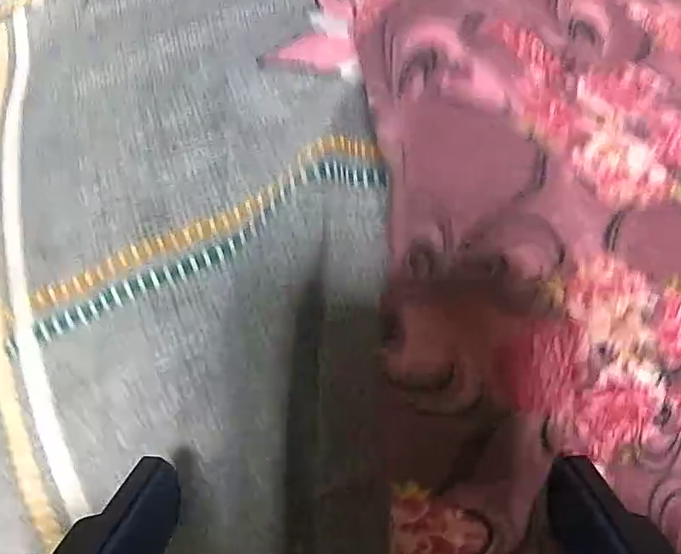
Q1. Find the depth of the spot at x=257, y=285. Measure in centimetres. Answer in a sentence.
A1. In this image, the depth of the spot at x=257, y=285 is roughly 13.5 centimetres.

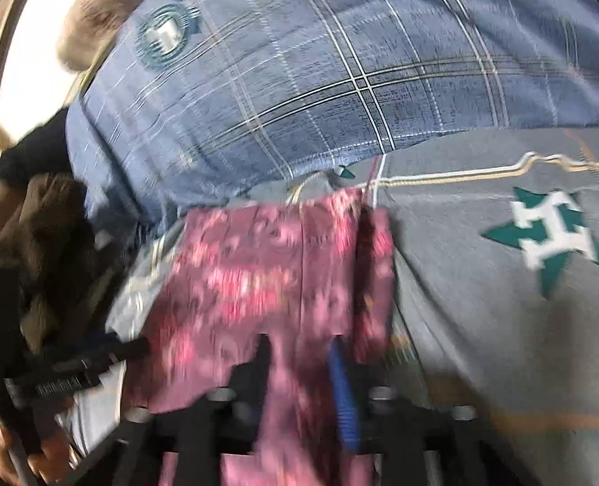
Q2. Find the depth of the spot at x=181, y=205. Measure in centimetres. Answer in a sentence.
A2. In this image, the depth of the spot at x=181, y=205 is roughly 44.0 centimetres.

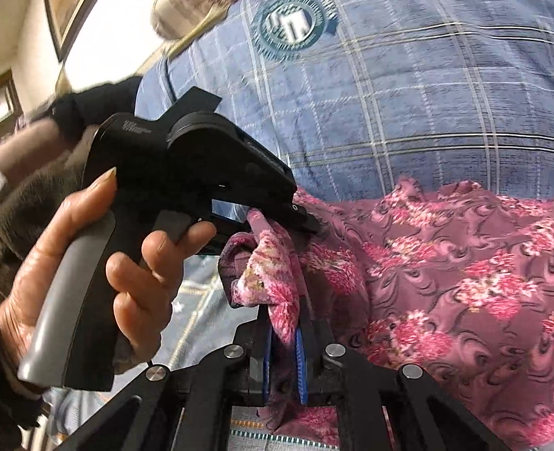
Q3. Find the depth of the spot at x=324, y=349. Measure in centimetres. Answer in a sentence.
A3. In this image, the depth of the spot at x=324, y=349 is roughly 7.8 centimetres.

